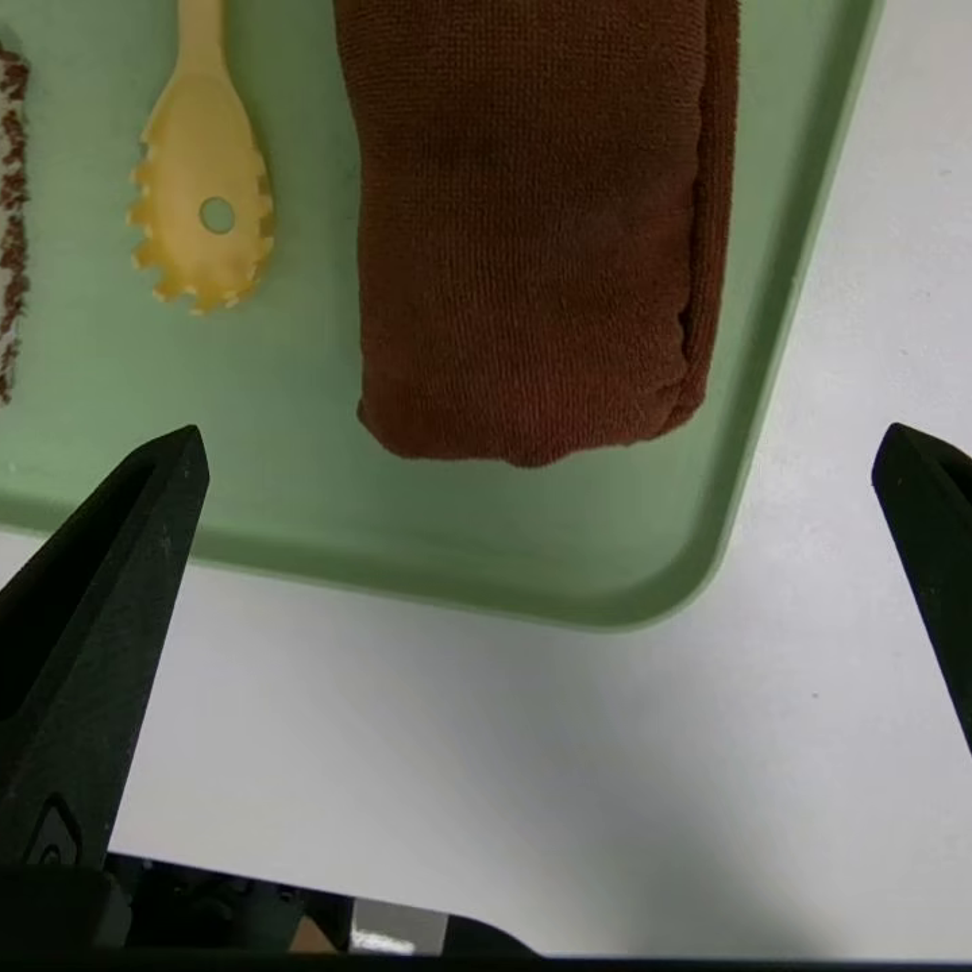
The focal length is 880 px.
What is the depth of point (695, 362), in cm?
21.3
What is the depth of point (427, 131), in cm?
17.9
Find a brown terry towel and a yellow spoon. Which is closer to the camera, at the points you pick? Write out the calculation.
Brown terry towel: at (542, 105), depth ≈ 17.5 cm
Yellow spoon: at (205, 207), depth ≈ 23.4 cm
Comparison: 17.5 < 23.4
Closer to the camera: brown terry towel
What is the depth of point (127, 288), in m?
0.252
